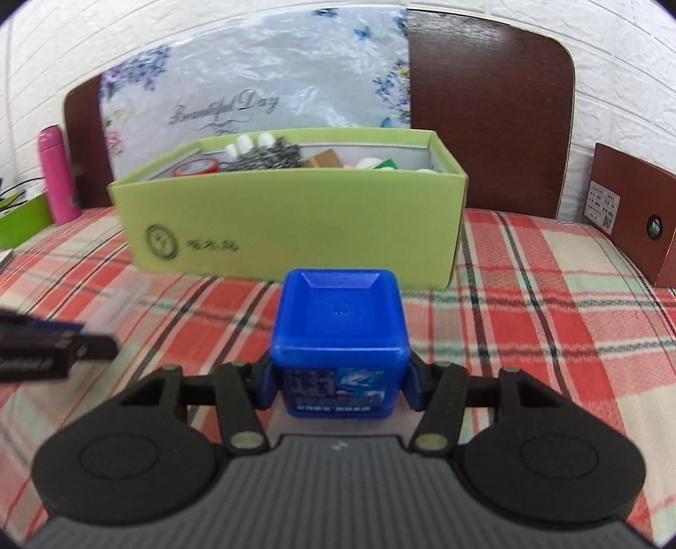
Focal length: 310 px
I need the width of the blue cube-shaped container at (338, 325). Use centimetres. Spell it out.
=> Five centimetres
From where the camera stands, is the blue cube-shaped container at (338, 325) or the dark brown board at (486, 106) closer?
=> The blue cube-shaped container
